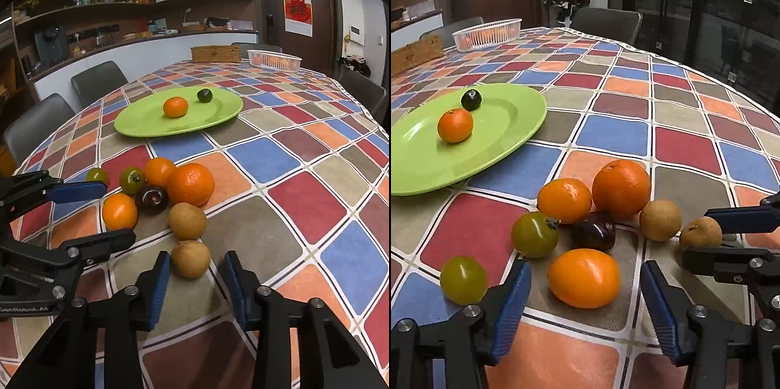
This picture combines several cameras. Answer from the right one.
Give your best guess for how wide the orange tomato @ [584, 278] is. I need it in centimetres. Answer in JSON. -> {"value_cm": 3.7}
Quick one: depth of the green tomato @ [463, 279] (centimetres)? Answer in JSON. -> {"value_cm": 11.2}
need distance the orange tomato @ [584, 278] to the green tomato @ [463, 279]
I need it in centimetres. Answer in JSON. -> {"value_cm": 6.4}
